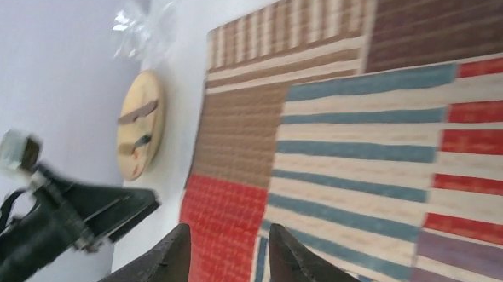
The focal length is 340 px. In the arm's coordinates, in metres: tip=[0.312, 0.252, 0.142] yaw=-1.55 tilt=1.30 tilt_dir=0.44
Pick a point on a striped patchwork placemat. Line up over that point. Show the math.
Striped patchwork placemat: at (350, 131)
Going straight down, the gripper lands at: (391, 233)
Offset right in the picture ≈ -0.026 m
Offset up in the picture ≈ 0.081 m
Picture right, in the arm's axes = (cos(yaw), sin(yaw)) = (cos(-1.55), sin(-1.55)) = (0.021, -1.000)
Picture up, in the arm's axes = (-sin(yaw), cos(yaw)) = (1.000, 0.021)
Move = offset right × picture right + offset up × picture up = -0.026 × (0.021, -1.000) + 0.081 × (1.000, 0.021) = (0.080, 0.028) m
New position = tip + move = (0.312, 0.252) + (0.080, 0.028) = (0.392, 0.280) m
Distance to move = √(0.080² + 0.028²) = 0.085 m
Lined up to begin with (within 0.02 m)? 0.085 ≥ 0.02, so no
